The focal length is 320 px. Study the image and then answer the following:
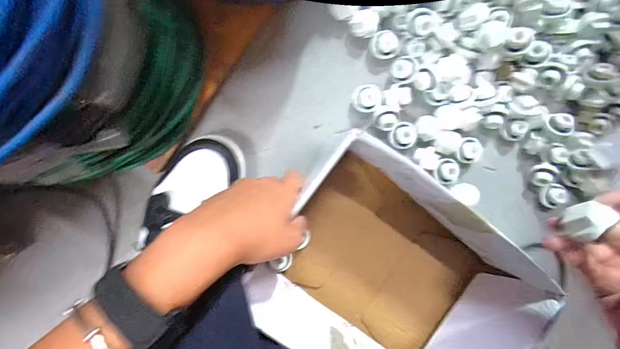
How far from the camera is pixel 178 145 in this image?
1.211ft

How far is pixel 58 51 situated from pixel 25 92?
0.087 feet

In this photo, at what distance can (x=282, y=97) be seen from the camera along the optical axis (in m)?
0.40

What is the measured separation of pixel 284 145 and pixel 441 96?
7.96 inches

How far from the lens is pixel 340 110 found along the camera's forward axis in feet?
1.32

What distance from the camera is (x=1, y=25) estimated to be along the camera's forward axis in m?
0.15

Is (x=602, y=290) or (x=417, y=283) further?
(x=417, y=283)

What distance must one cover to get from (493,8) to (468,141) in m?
0.16

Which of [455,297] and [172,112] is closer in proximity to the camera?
[172,112]

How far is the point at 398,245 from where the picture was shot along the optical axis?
0.41 metres

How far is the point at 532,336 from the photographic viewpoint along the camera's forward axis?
0.33 m

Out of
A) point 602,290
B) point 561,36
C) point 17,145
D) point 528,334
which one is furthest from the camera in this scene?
point 561,36

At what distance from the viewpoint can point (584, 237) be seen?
0.23 meters

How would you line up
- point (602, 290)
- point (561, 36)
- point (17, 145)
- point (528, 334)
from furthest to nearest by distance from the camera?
1. point (561, 36)
2. point (528, 334)
3. point (602, 290)
4. point (17, 145)

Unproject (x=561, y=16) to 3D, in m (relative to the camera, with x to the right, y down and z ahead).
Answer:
(0.303, -0.190, 0.385)

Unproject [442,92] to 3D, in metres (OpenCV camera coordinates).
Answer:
(0.162, -0.100, 0.392)

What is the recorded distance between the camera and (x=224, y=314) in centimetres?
26.8

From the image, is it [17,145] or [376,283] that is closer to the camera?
[17,145]

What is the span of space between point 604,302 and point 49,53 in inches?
16.47

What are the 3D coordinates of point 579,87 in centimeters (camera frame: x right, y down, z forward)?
(32.6, -10.6, 38.8)

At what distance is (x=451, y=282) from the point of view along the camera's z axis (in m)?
0.43

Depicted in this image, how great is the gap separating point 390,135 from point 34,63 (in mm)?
337

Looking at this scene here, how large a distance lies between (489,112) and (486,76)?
0.153 ft
